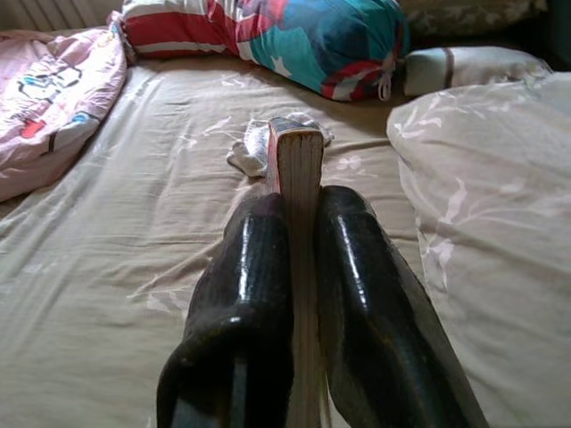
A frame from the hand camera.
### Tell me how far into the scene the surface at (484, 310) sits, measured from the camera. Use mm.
323 mm

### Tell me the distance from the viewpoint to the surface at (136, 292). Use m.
0.485 m

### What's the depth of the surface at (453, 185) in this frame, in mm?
426 mm

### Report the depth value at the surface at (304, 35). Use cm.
67.3 cm

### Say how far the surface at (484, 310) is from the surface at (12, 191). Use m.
0.775 m

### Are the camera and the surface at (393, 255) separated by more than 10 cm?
No

